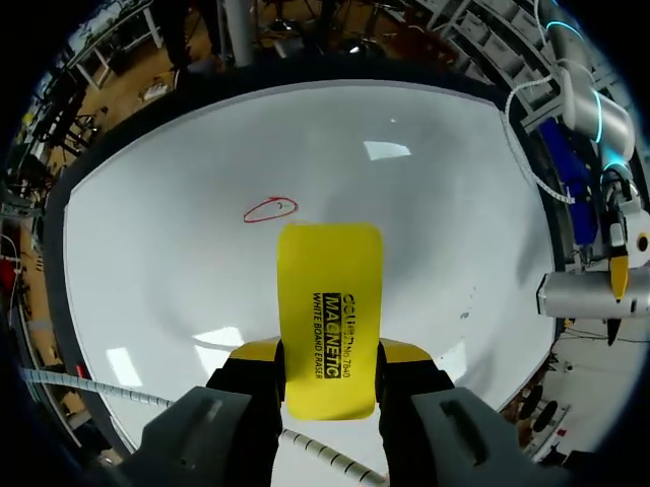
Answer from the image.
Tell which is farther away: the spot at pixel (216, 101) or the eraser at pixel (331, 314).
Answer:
spot at pixel (216, 101)
